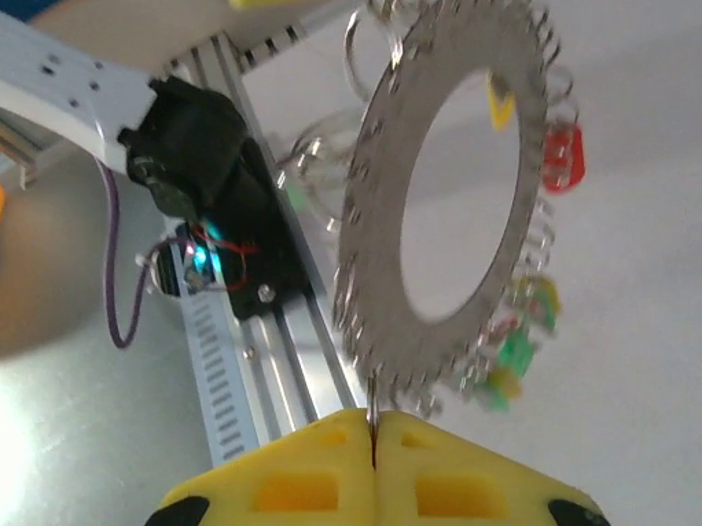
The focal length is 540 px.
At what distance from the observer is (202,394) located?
43.8cm

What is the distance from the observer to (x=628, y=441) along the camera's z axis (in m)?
0.312

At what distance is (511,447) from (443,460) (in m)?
0.289

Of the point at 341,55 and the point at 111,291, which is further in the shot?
the point at 341,55

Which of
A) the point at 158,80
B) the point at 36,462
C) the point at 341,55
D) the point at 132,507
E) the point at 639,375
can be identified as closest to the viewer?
the point at 639,375

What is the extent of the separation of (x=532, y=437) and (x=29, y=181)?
25.67 inches

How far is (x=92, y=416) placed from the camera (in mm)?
468

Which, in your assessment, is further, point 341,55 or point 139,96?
point 341,55

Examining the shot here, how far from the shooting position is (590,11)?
472 mm

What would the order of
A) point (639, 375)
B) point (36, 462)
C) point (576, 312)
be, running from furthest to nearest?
point (36, 462)
point (576, 312)
point (639, 375)

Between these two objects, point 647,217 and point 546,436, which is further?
point 647,217

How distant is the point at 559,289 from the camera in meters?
0.368

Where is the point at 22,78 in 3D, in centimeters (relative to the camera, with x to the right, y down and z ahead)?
(-21.6, -12.1, 35.5)

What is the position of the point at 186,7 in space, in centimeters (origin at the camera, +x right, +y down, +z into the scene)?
(-19.7, -30.7, 64.0)

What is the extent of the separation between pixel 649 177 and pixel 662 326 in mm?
114

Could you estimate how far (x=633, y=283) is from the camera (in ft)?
1.152

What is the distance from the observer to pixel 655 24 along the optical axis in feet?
1.441

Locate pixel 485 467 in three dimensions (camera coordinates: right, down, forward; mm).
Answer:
(18, 27, 71)

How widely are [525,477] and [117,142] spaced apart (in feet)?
1.195

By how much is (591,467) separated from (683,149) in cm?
23.7

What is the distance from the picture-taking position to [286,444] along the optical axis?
0.079 meters

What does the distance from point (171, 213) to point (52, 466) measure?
0.238 meters

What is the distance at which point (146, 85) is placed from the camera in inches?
15.12
